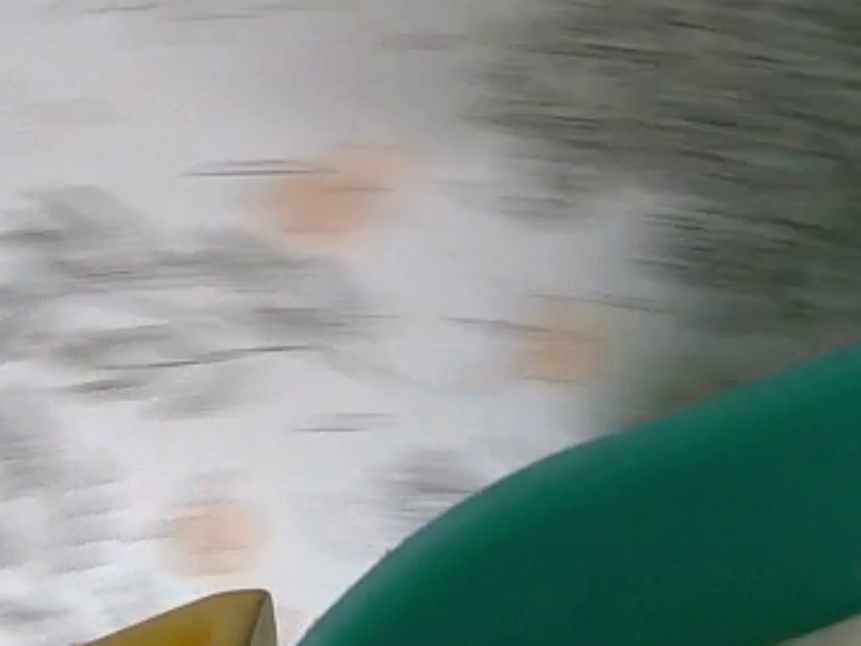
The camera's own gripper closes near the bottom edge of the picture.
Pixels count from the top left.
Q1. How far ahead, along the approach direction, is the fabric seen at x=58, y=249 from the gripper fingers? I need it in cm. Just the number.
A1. 9.0

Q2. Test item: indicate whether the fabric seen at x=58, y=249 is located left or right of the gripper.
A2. left

